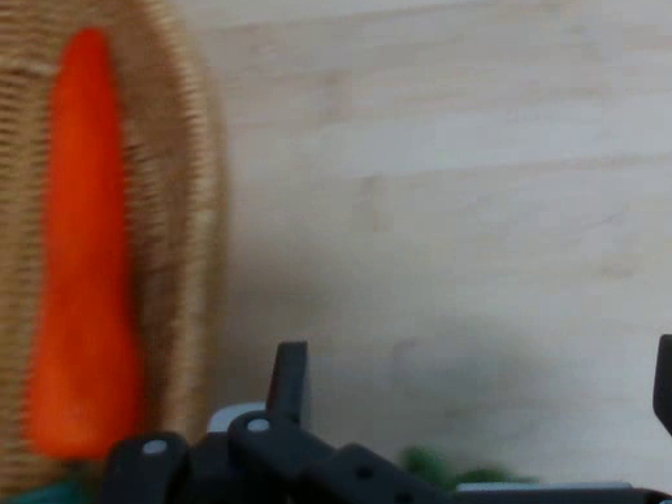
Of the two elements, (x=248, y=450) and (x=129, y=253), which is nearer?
(x=248, y=450)

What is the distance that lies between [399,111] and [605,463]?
0.152 metres

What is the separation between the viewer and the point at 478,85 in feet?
1.018

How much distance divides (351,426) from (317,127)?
0.119 m

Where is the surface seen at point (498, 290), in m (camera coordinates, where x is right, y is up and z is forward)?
(0.060, -0.014, 0.291)

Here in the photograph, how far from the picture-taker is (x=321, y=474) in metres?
0.114

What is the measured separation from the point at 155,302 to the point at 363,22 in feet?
0.462

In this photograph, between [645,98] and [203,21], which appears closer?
[645,98]

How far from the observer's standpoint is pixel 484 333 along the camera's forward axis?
0.288m

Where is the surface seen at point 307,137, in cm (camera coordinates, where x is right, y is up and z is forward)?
(-1.1, 4.6, 31.8)

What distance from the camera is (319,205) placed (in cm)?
31.1

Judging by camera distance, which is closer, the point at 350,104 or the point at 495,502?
the point at 495,502

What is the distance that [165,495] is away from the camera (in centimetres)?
11.6

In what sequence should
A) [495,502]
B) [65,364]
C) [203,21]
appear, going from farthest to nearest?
1. [203,21]
2. [65,364]
3. [495,502]

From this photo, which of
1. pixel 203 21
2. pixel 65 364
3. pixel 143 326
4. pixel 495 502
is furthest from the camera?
pixel 203 21

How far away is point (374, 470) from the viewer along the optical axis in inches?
4.47

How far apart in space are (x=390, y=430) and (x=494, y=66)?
0.482ft

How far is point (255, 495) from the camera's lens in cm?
13.3

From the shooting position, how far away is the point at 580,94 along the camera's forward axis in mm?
302

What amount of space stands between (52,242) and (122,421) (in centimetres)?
7.1

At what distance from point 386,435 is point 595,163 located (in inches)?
5.05

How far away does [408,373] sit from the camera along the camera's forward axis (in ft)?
0.950

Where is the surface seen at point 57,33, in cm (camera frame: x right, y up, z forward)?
(-11.6, 9.2, 33.7)
